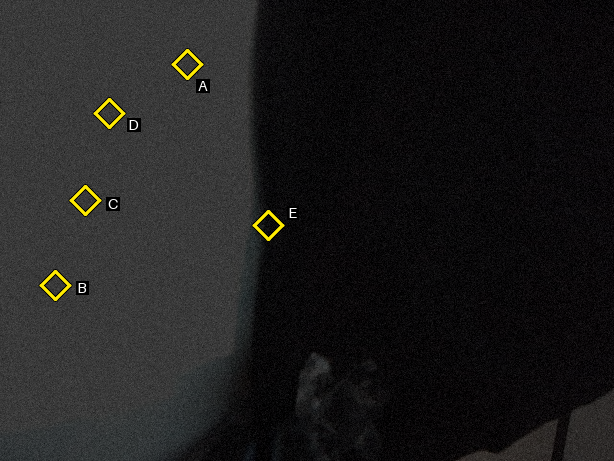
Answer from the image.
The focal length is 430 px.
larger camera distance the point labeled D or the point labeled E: the point labeled E
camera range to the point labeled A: 8.5 centimeters
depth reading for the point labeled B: 7.6 centimeters
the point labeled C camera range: 7.7 centimeters
